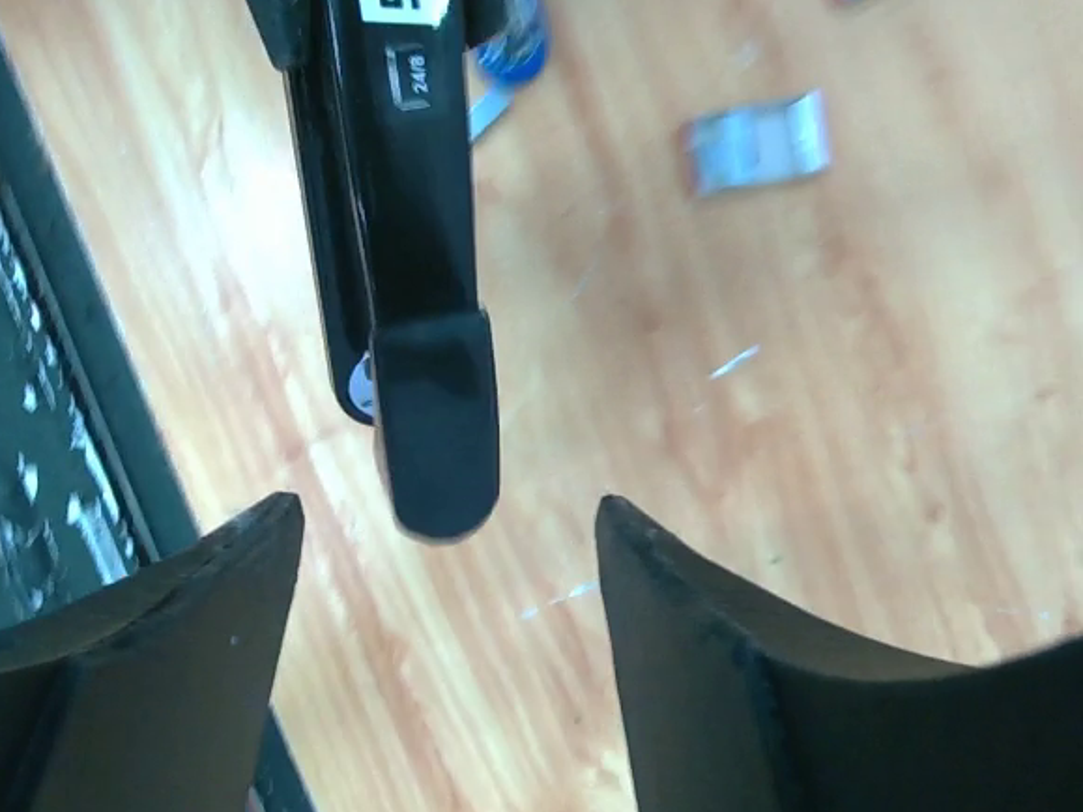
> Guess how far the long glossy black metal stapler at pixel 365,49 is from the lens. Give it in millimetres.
roughly 123 millimetres
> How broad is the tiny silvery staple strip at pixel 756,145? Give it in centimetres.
roughly 4.1 centimetres
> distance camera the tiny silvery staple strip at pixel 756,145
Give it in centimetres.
roughly 36.8 centimetres
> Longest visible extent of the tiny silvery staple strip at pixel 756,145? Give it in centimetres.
roughly 6.9 centimetres
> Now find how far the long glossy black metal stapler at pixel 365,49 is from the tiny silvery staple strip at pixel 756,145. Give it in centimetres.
roughly 30.3 centimetres
